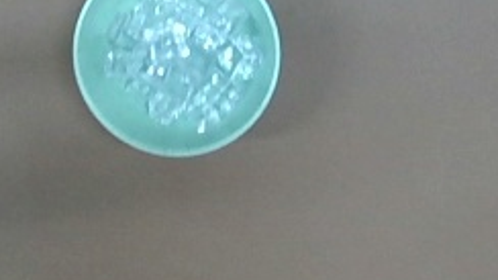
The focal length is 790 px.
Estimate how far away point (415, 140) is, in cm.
57.2
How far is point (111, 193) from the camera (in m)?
0.58
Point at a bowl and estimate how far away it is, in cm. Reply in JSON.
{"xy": [92, 48], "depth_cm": 53.2}
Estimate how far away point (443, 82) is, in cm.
56.5
